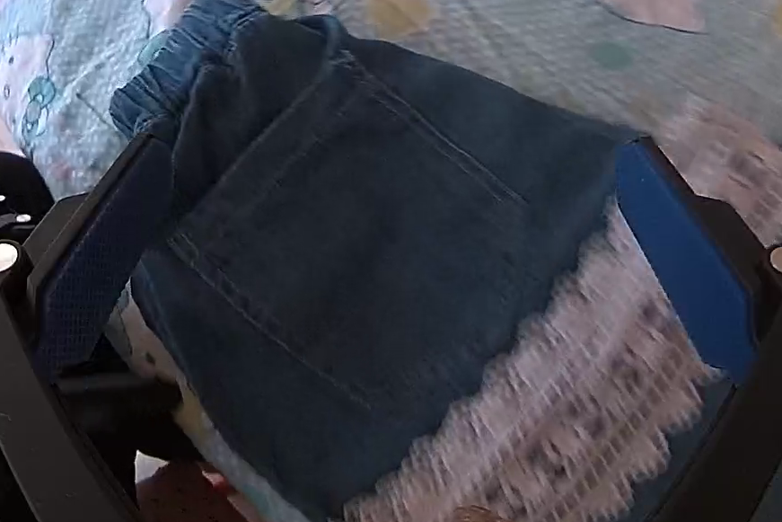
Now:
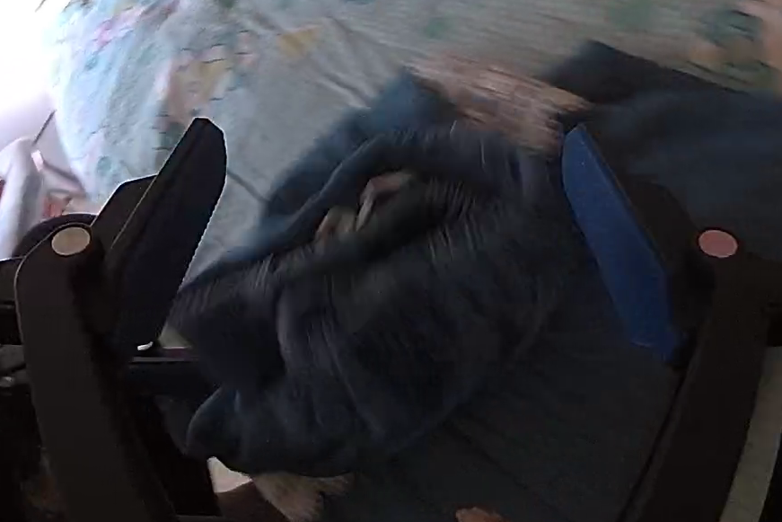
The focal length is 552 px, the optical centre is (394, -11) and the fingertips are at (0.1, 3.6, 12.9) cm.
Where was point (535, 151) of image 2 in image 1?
out of view
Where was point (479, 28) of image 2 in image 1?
[661, 71]
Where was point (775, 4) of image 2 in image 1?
out of view
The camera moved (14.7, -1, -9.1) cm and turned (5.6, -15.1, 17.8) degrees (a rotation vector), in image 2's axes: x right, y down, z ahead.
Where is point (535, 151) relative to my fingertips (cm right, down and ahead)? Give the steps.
In image 1: out of view, so can't triangulate
Estimated depth ~ 18.3 cm
Right of the camera ~ 4.9 cm
Down from the camera ~ 5.7 cm
From the fingertips = (right, down, depth) - fingertips = (4.9, 5.7, 18.3) - (0.1, 3.6, 12.9) = (4.8, 2.1, 5.4) cm
Would closing now pinch that exact spot? no
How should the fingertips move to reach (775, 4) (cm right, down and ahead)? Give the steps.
In image 1: out of view, so can't triangulate
Estimated depth ~ 18.8 cm
Right of the camera ~ 15.7 cm
Down from the camera ~ 0.6 cm
From the fingertips = (right, down, depth) - fingertips = (15.7, 0.6, 18.8) - (0.1, 3.6, 12.9) = (15.6, -3.0, 5.9) cm
Would closing now pinch that exact spot? no
